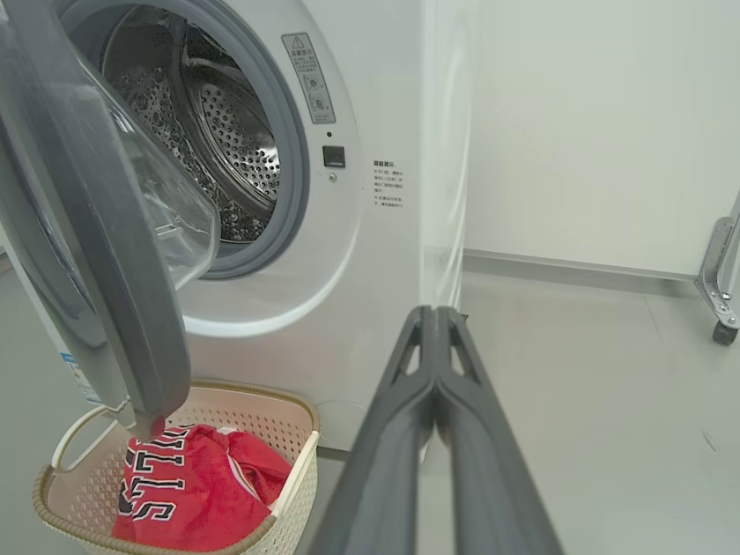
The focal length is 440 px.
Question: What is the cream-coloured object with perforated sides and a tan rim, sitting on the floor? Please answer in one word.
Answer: Basket

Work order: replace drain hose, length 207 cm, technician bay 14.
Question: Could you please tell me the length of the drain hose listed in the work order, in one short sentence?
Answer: The drain hose is listed as 207 cm long.

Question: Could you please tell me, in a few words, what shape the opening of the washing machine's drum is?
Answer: Round, like a circle

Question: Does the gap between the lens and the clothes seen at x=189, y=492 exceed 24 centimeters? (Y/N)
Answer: Y

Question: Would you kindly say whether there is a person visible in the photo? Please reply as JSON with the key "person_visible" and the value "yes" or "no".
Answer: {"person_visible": "no"}

